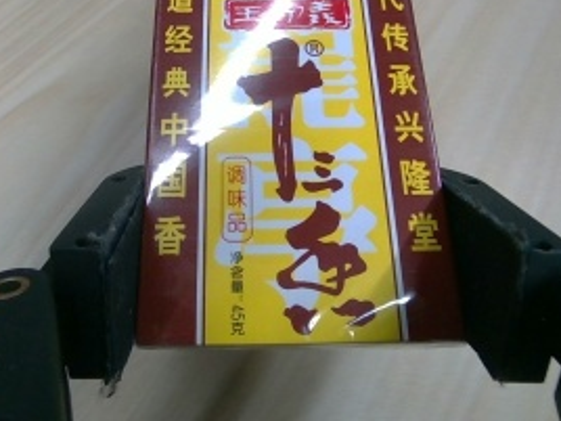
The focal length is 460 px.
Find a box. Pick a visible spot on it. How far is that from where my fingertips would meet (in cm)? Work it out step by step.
Where the fingertips would meet: pixel (287, 200), depth: about 11.4 cm
Box: pixel (296, 256), depth: about 7.6 cm
Ahead = object depth - fingertip depth = 7.6 - 11.4 = -3.8 cm
Right of the fingertips: about -0.2 cm
Down from the fingertips: about 0.7 cm
Total distance = sqrt(ahead^2 + right^2 + down^2) = sqrt((-3.8)^2 + (-0.2)^2 + 0.7^2) = 3.9 cm
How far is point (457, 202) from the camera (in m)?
0.08
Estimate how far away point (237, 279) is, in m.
0.07
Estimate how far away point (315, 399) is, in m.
0.14
